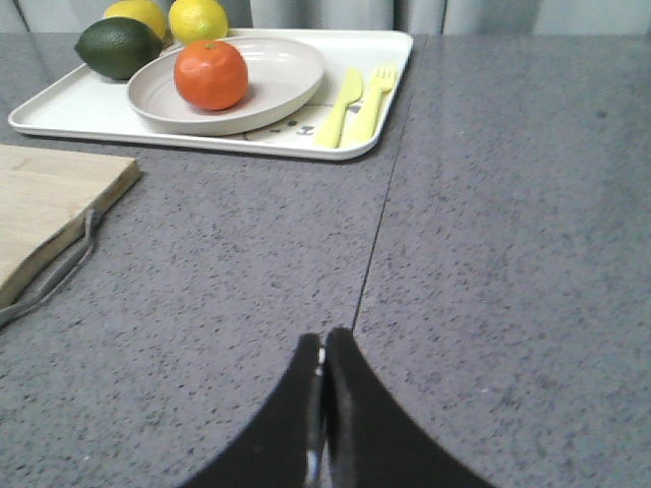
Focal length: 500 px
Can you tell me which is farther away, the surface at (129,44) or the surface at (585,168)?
surface at (129,44)

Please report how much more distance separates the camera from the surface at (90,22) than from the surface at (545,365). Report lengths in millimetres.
473

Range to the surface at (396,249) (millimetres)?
338

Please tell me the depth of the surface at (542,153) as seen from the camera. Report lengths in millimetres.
415

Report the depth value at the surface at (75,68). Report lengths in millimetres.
627

